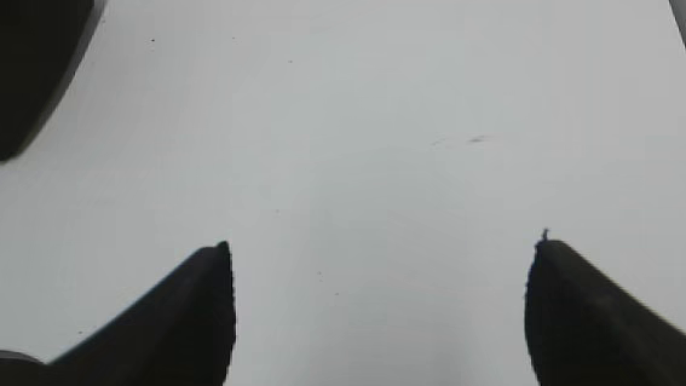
| wrist frame vert delta from the gripper's centerline to the bag @ <36, 9> | 0.011 m up |
| left/right shift for the bag @ <36, 9> | 0.204 m to the left |
| the bag @ <36, 9> forward separation from the jaw tips along the gripper's pointing direction | 0.275 m |
